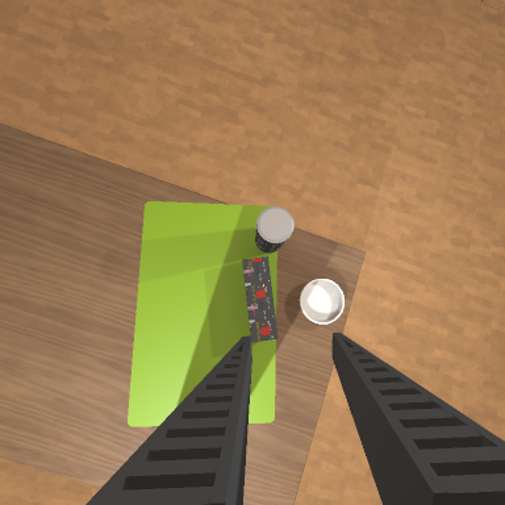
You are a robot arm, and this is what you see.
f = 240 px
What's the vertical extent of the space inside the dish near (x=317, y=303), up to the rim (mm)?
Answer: 16mm.
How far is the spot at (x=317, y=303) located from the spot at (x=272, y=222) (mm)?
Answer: 203mm.
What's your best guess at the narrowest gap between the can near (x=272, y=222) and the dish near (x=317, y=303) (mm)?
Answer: 84mm.
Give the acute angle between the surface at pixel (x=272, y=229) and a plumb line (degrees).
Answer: 90 deg.
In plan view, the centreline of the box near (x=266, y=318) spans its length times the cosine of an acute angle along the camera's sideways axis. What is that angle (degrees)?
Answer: 83 deg.
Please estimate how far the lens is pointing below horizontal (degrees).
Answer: 84 deg.
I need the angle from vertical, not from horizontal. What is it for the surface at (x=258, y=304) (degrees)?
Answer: 90 deg.
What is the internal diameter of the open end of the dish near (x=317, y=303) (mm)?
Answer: 77mm.
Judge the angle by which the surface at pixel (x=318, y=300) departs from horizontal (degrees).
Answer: 0 deg.
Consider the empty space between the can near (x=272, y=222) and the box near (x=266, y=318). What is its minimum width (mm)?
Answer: 11mm.
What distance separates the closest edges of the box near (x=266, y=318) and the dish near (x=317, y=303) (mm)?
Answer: 50mm.
